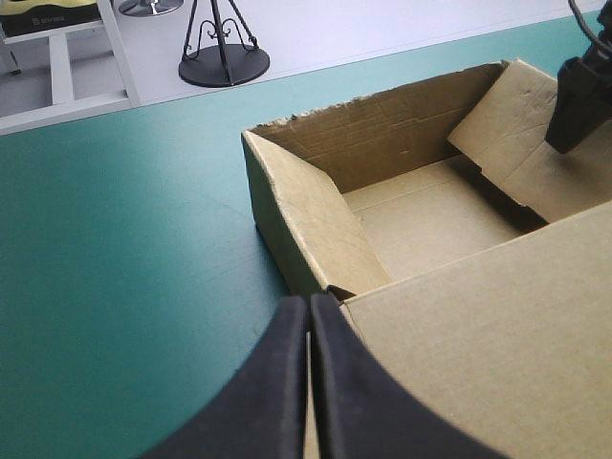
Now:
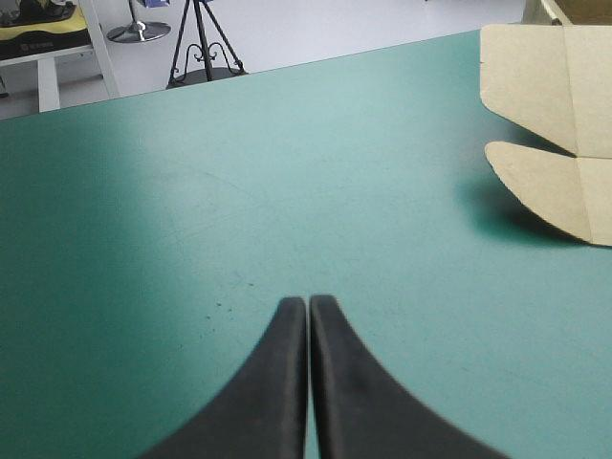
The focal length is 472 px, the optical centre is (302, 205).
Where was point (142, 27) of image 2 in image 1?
[154, 0]
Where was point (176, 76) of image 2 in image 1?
[189, 52]
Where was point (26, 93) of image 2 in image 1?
[38, 70]
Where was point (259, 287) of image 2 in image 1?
hidden
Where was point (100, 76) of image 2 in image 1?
[112, 54]
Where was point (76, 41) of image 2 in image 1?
[87, 16]
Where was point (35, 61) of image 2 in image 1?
[47, 38]
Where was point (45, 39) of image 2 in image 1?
[56, 14]
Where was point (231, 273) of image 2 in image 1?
[250, 331]
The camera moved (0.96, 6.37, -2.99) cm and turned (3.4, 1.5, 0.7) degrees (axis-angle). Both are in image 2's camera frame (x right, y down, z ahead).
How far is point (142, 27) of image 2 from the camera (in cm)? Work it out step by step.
Same point in image 1: (154, 0)
Lens distortion: small
With the camera's turn undone = (154, 0) rotated by (-3.4, -1.5, -0.7) degrees = (142, 33)
Disparity in y = 33 - 27 = 6 px, too small to triangulate
Depth ≈ 405.5 cm
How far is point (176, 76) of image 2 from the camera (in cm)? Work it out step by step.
Same point in image 1: (189, 52)
Lens distortion: small
With the camera's turn undone = (189, 52) rotated by (-3.4, -1.5, -0.7) degrees = (176, 83)
Disparity in y = 83 - 76 = 7 px, too small to triangulate
Depth ≈ 337.8 cm
